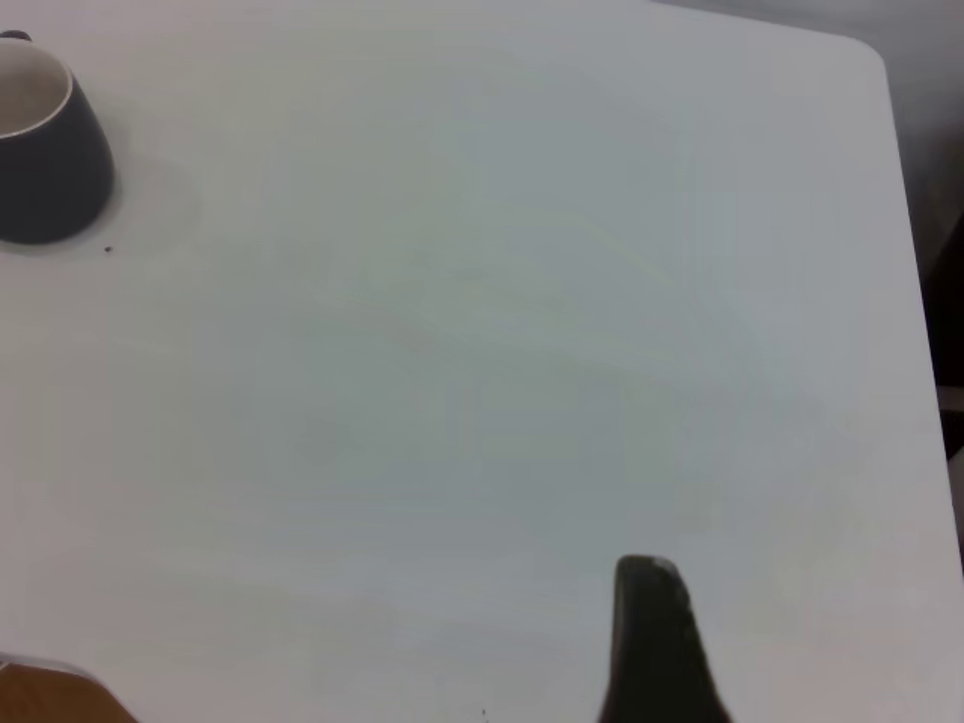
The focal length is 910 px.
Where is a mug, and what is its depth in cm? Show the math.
Position in the image: (54, 151)
Endpoints: (57, 59), (57, 240)
Apparent span = 240 - 59 = 181 px
Actual span: about 10.2 cm
Depth = focal length * actual span / apparent span = 910 * 10.2 / 181 = 51.3 cm
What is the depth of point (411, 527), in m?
0.484
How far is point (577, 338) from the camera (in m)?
0.551
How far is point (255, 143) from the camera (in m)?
0.596
